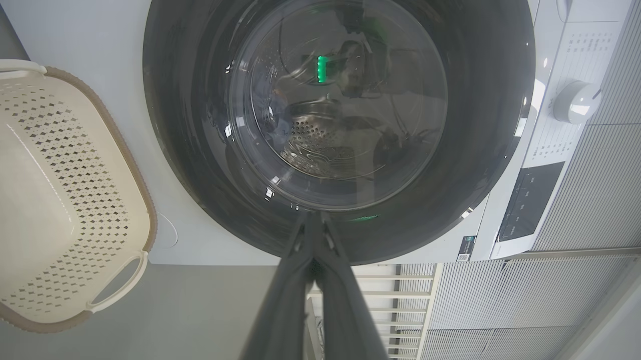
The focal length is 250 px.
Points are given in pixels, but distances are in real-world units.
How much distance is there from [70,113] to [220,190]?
0.751ft

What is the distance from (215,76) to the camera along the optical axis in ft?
0.984

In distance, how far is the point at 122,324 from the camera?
0.462 metres

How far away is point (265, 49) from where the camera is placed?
12.30 inches

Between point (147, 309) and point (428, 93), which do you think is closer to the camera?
point (428, 93)

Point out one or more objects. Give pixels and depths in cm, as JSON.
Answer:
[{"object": "dark panel", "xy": [526, 200], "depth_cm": 37.5}, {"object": "dial", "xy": [576, 102], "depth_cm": 28.7}]

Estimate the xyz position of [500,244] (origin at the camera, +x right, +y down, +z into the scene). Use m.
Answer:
(0.319, 0.123, 0.418)

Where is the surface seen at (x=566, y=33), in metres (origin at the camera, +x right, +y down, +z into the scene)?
(0.286, -0.164, 0.262)

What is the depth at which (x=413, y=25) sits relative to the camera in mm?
277

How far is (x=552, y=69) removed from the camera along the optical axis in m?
0.281

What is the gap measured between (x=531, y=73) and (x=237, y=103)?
348mm

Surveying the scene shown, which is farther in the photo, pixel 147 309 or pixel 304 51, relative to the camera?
pixel 147 309

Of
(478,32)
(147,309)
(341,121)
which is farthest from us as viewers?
(147,309)

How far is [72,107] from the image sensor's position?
12.48 inches

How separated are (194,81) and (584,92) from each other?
0.478m

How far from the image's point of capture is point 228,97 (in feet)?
1.053

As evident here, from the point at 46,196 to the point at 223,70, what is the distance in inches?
13.51

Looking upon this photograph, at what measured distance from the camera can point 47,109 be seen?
1.036 feet
